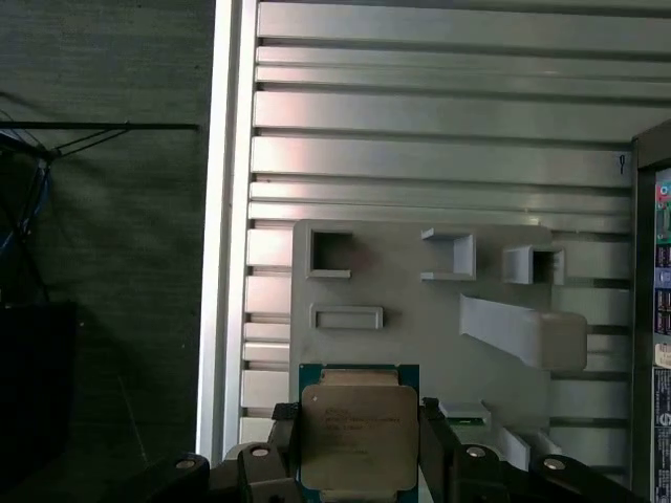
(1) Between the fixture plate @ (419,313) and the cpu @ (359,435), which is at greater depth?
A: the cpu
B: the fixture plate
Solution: B
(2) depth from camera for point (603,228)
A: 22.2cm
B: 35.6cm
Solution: B
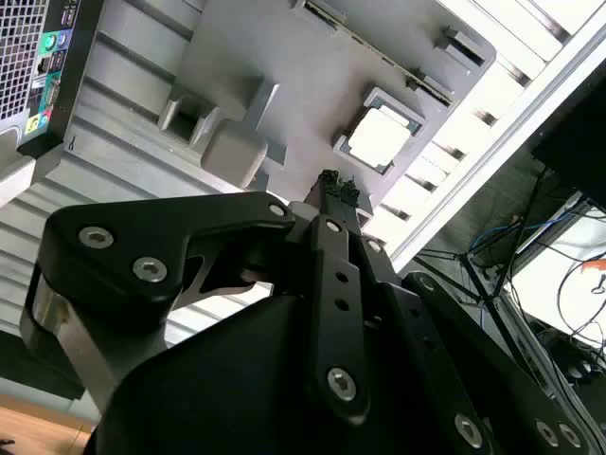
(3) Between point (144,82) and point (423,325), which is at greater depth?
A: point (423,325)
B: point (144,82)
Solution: B
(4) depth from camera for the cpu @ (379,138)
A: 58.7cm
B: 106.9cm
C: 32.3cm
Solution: C
